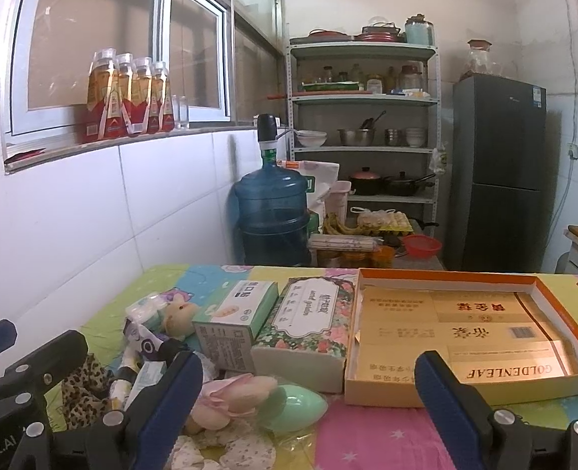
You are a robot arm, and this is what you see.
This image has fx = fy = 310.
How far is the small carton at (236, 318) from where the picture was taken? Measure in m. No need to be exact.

0.3 metres.

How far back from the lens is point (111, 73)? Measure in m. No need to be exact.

0.5 metres.

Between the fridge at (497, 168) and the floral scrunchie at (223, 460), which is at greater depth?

The fridge.

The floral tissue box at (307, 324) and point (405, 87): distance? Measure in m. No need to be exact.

2.2 metres.

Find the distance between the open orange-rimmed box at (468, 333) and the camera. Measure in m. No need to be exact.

0.3 metres.

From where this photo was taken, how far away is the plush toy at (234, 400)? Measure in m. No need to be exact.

0.2 metres.

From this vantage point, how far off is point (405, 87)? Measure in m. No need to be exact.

2.0 metres.

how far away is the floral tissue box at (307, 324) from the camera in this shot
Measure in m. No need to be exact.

0.3 metres.

